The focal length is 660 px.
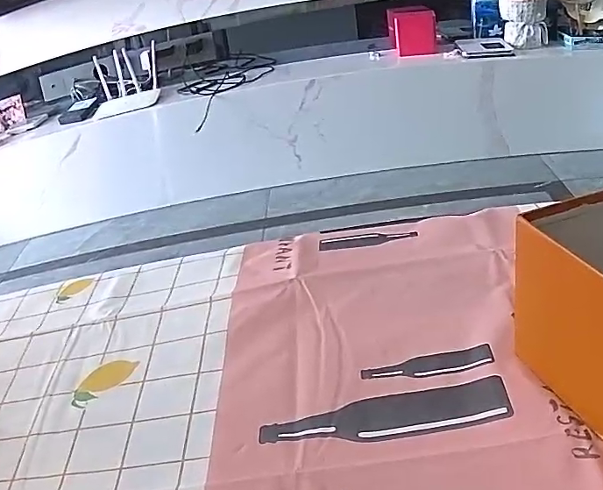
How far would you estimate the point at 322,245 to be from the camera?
2.186ft

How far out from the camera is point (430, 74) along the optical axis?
5.710 feet

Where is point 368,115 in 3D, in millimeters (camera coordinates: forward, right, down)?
(1795, 175, -361)

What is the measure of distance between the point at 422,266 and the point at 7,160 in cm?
162.8

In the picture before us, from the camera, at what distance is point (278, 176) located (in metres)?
1.872

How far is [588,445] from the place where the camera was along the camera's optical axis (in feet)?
1.206

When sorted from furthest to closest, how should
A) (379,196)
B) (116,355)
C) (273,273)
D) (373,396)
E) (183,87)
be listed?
(183,87)
(379,196)
(273,273)
(116,355)
(373,396)

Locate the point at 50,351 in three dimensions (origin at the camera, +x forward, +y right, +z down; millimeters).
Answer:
(596, -246, 91)

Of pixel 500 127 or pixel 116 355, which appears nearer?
pixel 116 355

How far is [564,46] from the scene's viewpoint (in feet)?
5.823

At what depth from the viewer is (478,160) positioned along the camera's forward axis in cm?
183.6

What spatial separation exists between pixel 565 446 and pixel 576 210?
16.4cm

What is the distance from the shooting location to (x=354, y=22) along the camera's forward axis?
6.457 ft

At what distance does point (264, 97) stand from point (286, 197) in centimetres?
28.4

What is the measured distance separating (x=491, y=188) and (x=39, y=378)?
136.0 cm

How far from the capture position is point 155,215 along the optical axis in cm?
188.1

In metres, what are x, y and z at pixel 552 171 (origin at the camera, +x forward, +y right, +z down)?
(1.719, 0.683, -0.219)

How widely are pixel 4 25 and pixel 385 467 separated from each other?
79.83 inches

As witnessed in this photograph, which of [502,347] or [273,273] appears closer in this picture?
[502,347]

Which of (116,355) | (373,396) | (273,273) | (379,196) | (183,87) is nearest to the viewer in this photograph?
(373,396)

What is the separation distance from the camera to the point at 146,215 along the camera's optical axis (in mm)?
1904

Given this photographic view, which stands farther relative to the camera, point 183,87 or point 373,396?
point 183,87

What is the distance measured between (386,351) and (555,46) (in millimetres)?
1587
